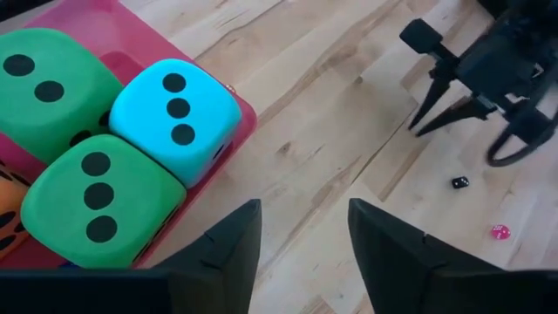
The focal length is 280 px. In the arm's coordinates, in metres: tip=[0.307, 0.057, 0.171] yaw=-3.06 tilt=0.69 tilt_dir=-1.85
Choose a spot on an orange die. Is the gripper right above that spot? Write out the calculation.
Orange die: pixel (14, 184)
Where the gripper would land: (239, 230)
Error right in the image ≈ -0.162 m
Error up in the image ≈ 0.024 m
Image right, in the arm's axes = (cos(yaw), sin(yaw)) = (cos(-3.06), sin(-3.06)) = (-0.997, -0.082)
Image up, in the arm's axes = (-sin(yaw), cos(yaw)) = (0.082, -0.997)
Move = error right · image right + error up · image up = -0.162 · (-0.997, -0.082) + 0.024 · (0.082, -0.997) = (0.163, -0.011) m
New position = tip + move = (0.307, 0.057) + (0.163, -0.011) = (0.470, 0.046) m
Distance to move = √(0.163² + (-0.011)²) = 0.163 m
Lined up (within 0.02 m)? 0.163 ≥ 0.02, so no
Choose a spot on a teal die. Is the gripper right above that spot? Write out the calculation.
Teal die: pixel (175, 113)
Where the gripper would land: (239, 230)
Error right in the image ≈ -0.064 m
Error up in the image ≈ 0.080 m
Image right, in the arm's axes = (cos(yaw), sin(yaw)) = (cos(-3.06), sin(-3.06)) = (-0.997, -0.082)
Image up, in the arm's axes = (-sin(yaw), cos(yaw)) = (0.082, -0.997)
Move = error right · image right + error up · image up = -0.064 · (-0.997, -0.082) + 0.080 · (0.082, -0.997) = (0.070, -0.075) m
New position = tip + move = (0.307, 0.057) + (0.070, -0.075) = (0.377, -0.018) m
Distance to move = √(0.070² + (-0.075)²) = 0.103 m
Lined up (within 0.02 m)? 0.103 ≥ 0.02, so no
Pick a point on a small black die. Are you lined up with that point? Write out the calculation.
Small black die: pixel (459, 182)
Where the gripper would land: (239, 230)
Error right in the image ≈ 0.287 m
Error up in the image ≈ 0.065 m
Image right, in the arm's axes = (cos(yaw), sin(yaw)) = (cos(-3.06), sin(-3.06)) = (-0.997, -0.082)
Image up, in the arm's axes = (-sin(yaw), cos(yaw)) = (0.082, -0.997)
Move = error right · image right + error up · image up = 0.287 · (-0.997, -0.082) + 0.065 · (0.082, -0.997) = (-0.281, -0.088) m
New position = tip + move = (0.307, 0.057) + (-0.281, -0.088) = (0.026, -0.031) m
Distance to move = √((-0.281)² + (-0.088)²) = 0.294 m
Lined up (within 0.02 m)? 0.294 ≥ 0.02, so no
